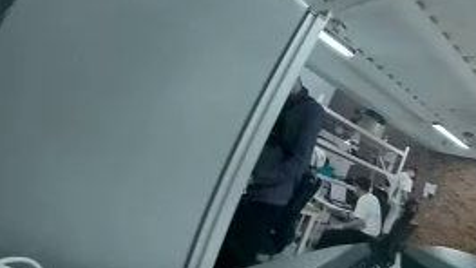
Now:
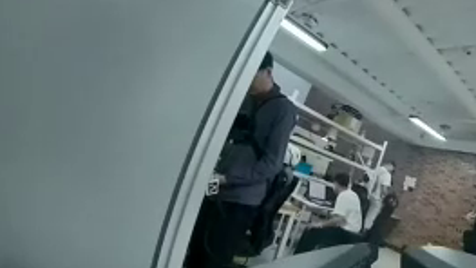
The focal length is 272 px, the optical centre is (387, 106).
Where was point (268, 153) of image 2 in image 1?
[296, 154]
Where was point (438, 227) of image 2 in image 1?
[457, 235]
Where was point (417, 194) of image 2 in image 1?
[436, 201]
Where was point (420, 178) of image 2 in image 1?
[441, 185]
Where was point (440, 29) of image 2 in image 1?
[467, 38]
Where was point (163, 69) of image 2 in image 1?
[209, 74]
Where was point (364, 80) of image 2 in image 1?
[389, 86]
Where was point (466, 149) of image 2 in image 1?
out of view
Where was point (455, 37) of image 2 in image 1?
out of view
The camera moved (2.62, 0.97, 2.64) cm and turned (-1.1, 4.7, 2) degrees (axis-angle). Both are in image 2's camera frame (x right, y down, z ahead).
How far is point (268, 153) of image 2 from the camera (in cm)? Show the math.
In image 1: (296, 154)
Lens distortion: too large to triangulate
Estimated depth ≈ 130.5 cm
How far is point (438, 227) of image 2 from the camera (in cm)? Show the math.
In image 1: (457, 235)
Lens distortion: too large to triangulate
Estimated depth ≈ 447.2 cm
